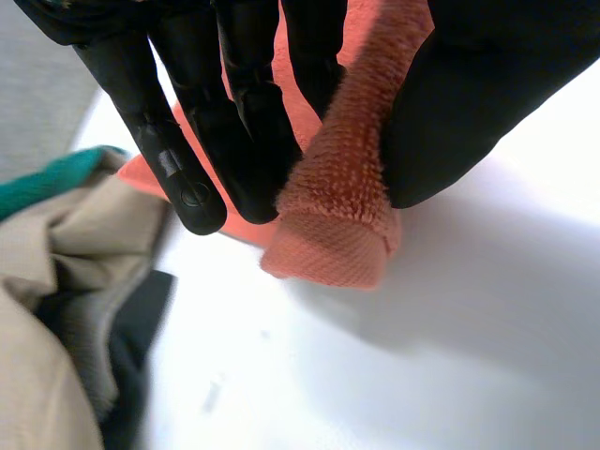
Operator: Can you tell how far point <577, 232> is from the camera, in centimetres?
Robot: 13.1
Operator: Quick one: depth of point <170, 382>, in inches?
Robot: 7.8
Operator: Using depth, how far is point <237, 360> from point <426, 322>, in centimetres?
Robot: 9.4
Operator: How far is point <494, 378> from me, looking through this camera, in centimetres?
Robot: 12.8
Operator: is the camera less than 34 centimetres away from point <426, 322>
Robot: Yes.
